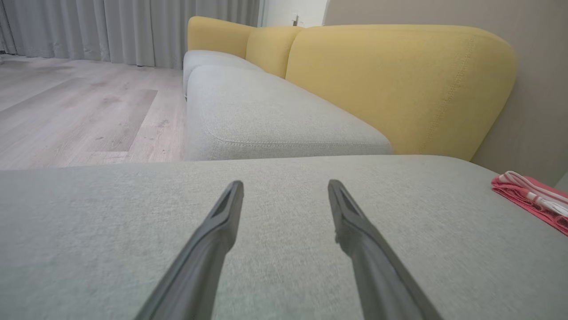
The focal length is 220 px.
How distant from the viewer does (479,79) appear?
0.548m

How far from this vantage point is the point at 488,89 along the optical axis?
0.571 metres

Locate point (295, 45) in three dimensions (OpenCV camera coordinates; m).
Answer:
(0.073, -0.787, 1.363)

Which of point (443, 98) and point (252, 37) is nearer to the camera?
point (443, 98)

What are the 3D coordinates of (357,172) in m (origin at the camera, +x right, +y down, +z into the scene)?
(0.107, 0.004, 0.314)

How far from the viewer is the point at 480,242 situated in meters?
0.211

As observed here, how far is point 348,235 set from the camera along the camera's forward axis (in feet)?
0.267

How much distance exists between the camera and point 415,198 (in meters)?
0.268

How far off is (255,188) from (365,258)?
17.8cm

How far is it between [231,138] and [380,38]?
68.9 centimetres

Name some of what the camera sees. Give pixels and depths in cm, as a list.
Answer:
- yellow backrest (390,80): 71.3 cm

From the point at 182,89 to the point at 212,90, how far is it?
1595 millimetres

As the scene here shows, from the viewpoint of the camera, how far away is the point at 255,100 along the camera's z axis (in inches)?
25.52

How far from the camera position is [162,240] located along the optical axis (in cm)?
15.6

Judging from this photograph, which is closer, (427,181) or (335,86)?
(427,181)

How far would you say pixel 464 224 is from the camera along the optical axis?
0.769 feet

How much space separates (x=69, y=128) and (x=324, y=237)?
1433 mm

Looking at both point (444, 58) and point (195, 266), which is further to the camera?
point (444, 58)
